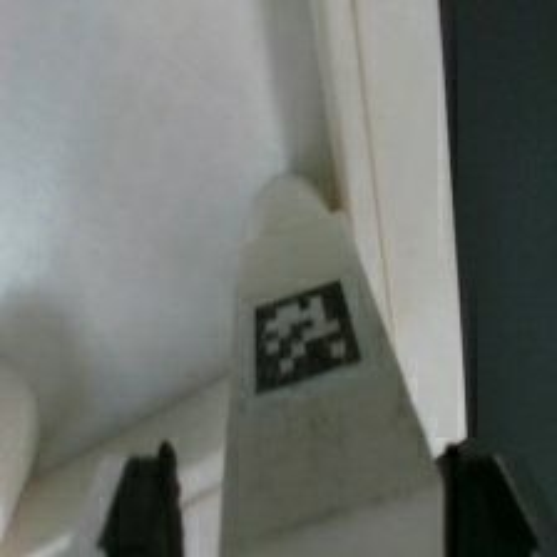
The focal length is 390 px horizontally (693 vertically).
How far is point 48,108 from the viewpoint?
123mm

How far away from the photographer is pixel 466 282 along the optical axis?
0.150 metres

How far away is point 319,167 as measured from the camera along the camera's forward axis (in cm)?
13.4

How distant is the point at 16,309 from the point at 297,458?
119mm

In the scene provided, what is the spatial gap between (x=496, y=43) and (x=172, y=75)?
106mm

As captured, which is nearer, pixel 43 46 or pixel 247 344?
pixel 247 344

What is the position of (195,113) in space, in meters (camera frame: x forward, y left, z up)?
(0.127, 0.028, 0.029)

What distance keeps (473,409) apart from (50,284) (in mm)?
165

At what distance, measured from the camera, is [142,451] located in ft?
0.463

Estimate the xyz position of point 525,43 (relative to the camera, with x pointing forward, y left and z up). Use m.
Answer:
(0.132, -0.081, 0.043)

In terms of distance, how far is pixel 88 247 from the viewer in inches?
5.28

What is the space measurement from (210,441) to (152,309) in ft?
0.112

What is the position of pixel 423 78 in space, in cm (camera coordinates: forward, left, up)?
(10.3, -3.7, 2.9)

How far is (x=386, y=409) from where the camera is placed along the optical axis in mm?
68

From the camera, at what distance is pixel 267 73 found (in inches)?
4.95

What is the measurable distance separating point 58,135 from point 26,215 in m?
0.020

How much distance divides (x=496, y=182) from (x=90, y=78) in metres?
0.139

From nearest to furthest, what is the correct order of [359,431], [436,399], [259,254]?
1. [359,431]
2. [259,254]
3. [436,399]

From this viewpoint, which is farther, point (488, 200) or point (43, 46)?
point (488, 200)

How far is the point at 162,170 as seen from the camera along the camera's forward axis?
0.130 metres

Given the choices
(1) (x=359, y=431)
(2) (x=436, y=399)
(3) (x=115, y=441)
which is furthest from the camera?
(3) (x=115, y=441)

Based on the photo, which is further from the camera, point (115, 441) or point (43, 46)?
point (115, 441)

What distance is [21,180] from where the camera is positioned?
0.127m
